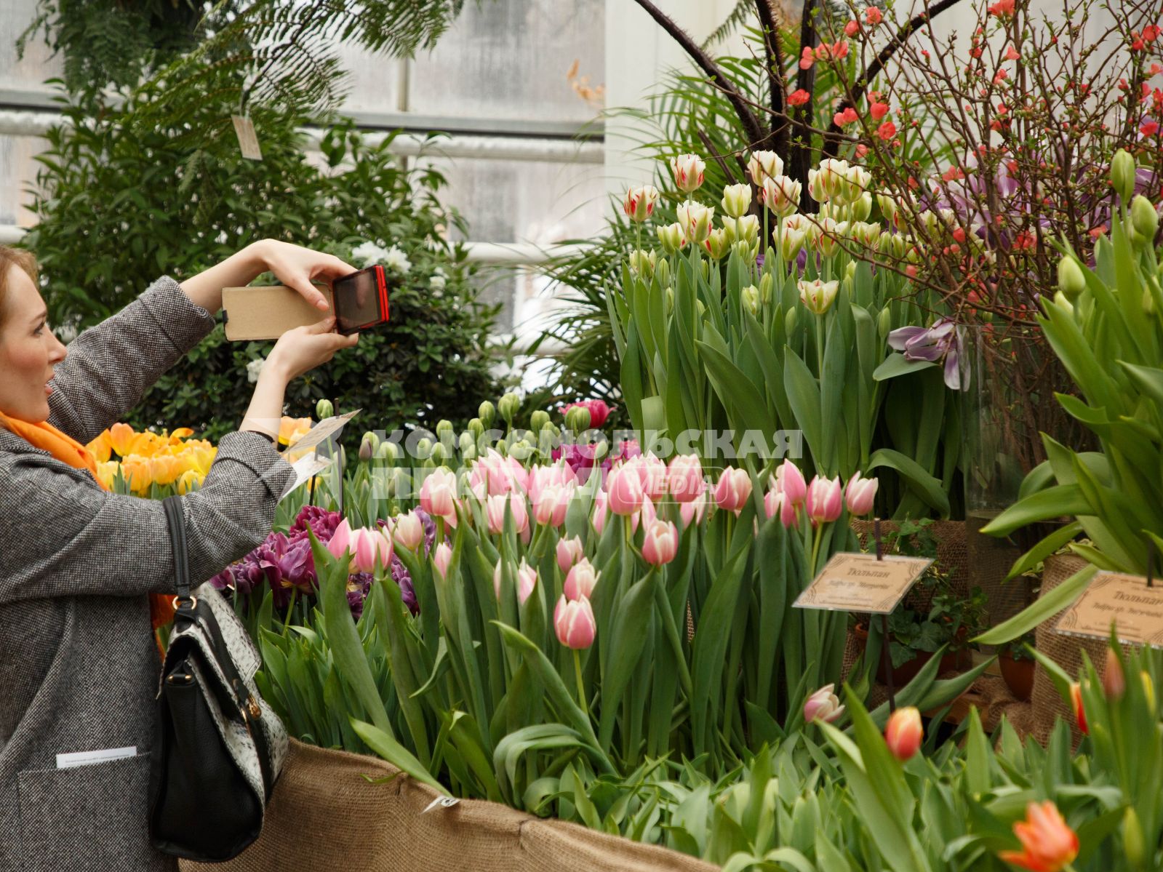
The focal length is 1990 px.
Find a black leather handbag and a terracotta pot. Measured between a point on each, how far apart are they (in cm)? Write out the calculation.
Black leather handbag: at (209, 727), depth: about 234.9 cm
Terracotta pot: at (910, 663), depth: about 258.3 cm
Offset in the image plane: about 87.5 cm
Depth offset = 258.3 - 234.9 = 23.4 cm
Straight-line distance = sqrt(offset in the image plane^2 + depth offset^2) = sqrt(87.5^2 + 23.4^2) = 90.6 cm
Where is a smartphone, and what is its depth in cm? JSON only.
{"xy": [298, 311], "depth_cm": 266.9}
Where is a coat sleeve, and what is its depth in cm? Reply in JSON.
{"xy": [105, 529], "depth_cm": 233.3}
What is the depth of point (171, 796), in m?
2.374
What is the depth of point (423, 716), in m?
2.380
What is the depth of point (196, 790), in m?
2.352
